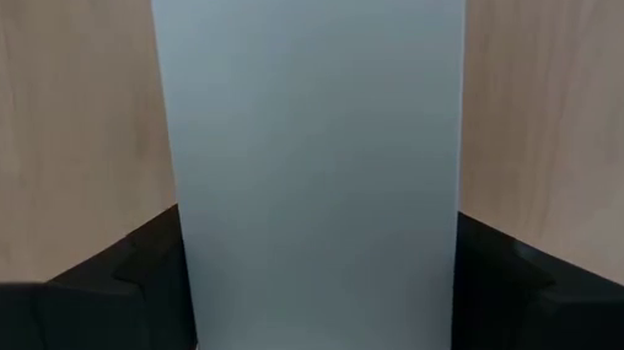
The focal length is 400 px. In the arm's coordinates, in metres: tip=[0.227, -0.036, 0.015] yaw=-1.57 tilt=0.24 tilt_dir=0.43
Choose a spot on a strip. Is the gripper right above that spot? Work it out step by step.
Strip: pixel (302, 125)
Where the gripper would land: (308, 206)
Gap right in the image ~ -0.001 m
Gap up in the image ~ 0.026 m
Image right, in the arm's axes = (cos(yaw), sin(yaw)) = (cos(-1.57), sin(-1.57)) = (0.001, -1.000)
Image up, in the arm's axes = (-sin(yaw), cos(yaw)) = (1.000, 0.001)
Move = gap right * image right + gap up * image up = -0.001 * (0.001, -1.000) + 0.026 * (1.000, 0.001) = (0.026, 0.001) m
Target = tip + move = (0.227, -0.036) + (0.026, 0.001) = (0.253, -0.035) m
Length of the move = sqrt(0.026**2 + 0.001**2) = 0.026 m
Lined up (within 0.02 m)? 0.026 >= 0.02, so no
